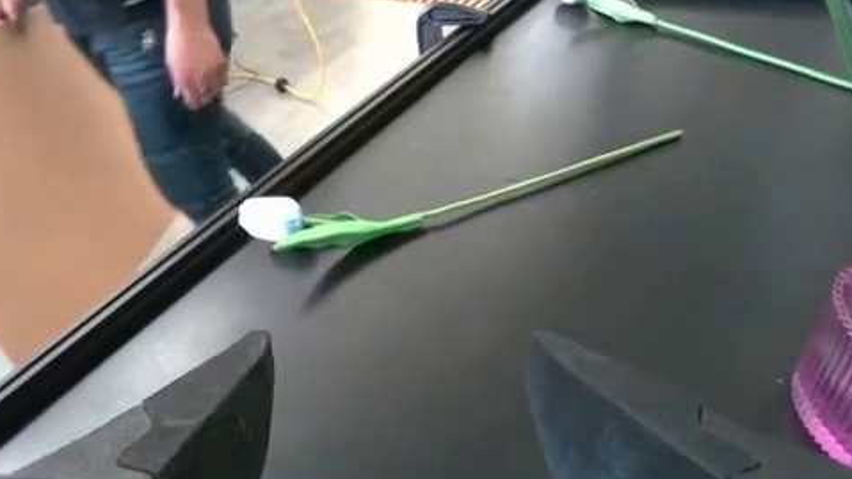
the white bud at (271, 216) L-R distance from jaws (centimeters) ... 7.0 left
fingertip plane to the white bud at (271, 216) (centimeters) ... 31.4
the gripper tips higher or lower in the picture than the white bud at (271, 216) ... lower
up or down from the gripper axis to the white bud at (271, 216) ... down
